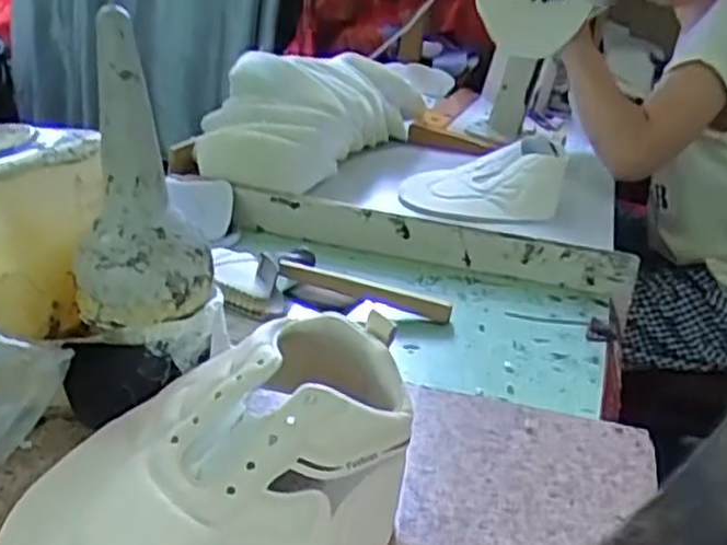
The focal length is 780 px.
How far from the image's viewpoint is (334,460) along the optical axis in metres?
0.410

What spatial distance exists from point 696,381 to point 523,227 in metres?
0.521

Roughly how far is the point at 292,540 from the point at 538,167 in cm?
65.9

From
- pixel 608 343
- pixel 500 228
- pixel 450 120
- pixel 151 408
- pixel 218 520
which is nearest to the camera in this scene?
pixel 218 520

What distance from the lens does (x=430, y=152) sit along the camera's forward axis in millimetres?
1143

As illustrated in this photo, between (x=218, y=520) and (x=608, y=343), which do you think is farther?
(x=608, y=343)

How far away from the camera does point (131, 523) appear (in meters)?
0.386

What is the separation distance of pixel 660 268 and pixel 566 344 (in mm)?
596

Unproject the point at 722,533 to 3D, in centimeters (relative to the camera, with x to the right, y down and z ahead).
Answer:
(6.9, 5.0, 14.7)

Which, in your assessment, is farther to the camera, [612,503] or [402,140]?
[402,140]

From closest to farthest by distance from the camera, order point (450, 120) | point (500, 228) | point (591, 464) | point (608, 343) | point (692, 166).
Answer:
point (591, 464) < point (608, 343) < point (500, 228) < point (692, 166) < point (450, 120)

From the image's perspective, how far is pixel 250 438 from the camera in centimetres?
41.0

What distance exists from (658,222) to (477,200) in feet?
1.460

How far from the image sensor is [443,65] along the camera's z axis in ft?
4.931

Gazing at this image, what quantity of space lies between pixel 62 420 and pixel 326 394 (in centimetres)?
19.4

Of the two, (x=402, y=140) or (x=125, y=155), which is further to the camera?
(x=402, y=140)

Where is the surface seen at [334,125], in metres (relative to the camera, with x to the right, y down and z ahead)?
(-0.034, -0.174, 0.920)

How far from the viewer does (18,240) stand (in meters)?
0.477

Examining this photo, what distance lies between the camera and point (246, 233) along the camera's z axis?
872mm

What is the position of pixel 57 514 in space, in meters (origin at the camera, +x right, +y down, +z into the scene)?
(-0.155, 0.123, 0.397)

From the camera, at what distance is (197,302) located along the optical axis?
503 mm

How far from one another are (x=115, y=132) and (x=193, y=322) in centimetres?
12.5

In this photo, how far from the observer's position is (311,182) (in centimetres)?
93.9
